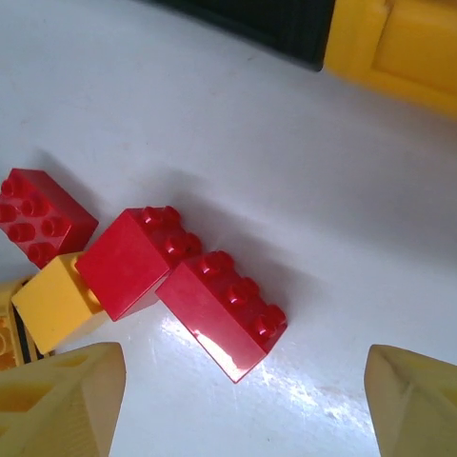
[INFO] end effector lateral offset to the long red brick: 0.6cm to the left
